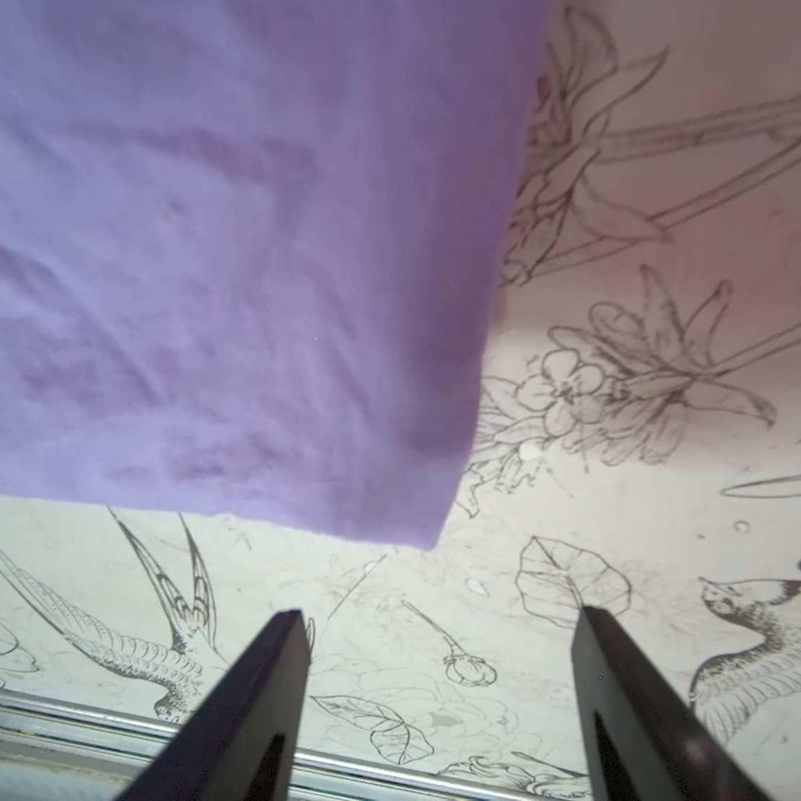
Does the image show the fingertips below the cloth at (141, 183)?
yes

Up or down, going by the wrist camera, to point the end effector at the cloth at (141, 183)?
up

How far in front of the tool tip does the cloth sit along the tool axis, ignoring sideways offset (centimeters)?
2.1

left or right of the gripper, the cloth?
left

